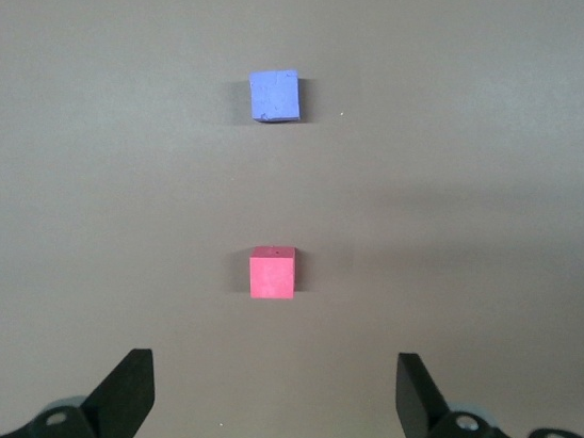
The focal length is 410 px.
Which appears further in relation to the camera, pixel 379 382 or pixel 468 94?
pixel 379 382

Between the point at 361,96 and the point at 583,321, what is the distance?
1.602 ft

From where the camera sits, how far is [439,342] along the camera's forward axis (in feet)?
2.11

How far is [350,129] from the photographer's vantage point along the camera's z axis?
590mm

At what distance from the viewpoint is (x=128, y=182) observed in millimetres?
616

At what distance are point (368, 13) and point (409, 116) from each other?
15.2cm

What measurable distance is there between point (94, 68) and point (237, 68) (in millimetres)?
203

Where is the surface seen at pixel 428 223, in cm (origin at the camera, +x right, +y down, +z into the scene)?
(20.4, 0.6, 60.9)

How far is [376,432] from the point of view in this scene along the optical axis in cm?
67.4

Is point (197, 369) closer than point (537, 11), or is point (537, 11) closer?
point (537, 11)

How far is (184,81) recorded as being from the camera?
0.59 meters

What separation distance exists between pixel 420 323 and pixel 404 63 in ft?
1.27

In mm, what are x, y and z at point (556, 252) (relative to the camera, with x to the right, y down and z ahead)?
(399, 50, 609)

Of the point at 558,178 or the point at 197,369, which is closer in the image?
the point at 558,178

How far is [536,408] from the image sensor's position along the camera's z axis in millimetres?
655

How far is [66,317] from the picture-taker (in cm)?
65.8

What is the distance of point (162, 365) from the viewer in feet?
2.19

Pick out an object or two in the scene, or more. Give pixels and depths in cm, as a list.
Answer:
- pinkish-red cube (273, 271): 57.1 cm
- purple-blue cube (275, 98): 53.0 cm
